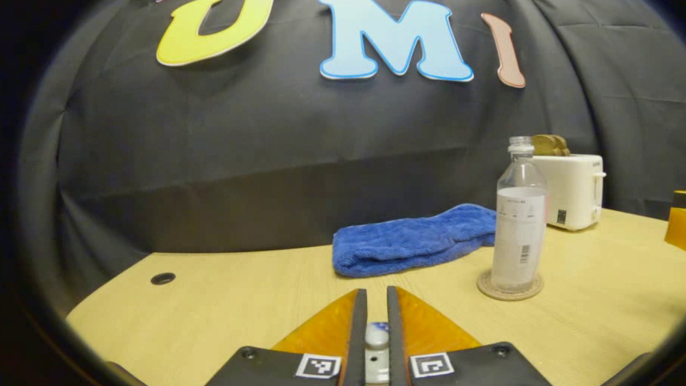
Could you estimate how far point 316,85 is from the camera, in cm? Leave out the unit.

44.4

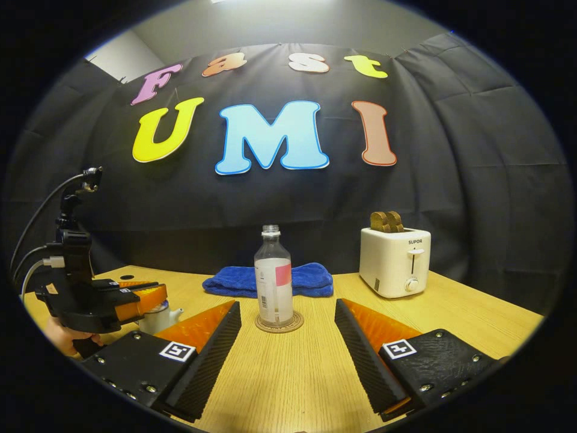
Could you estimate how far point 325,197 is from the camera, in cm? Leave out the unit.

54.5

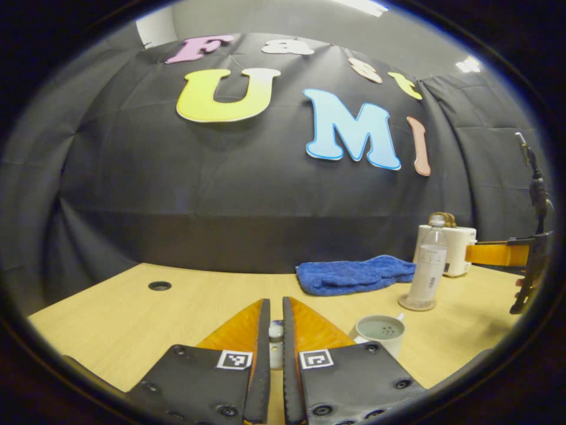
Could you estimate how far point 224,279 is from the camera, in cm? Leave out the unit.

44.8

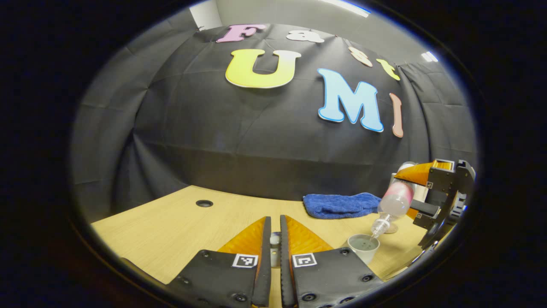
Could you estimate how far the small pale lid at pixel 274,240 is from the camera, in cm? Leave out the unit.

8.6

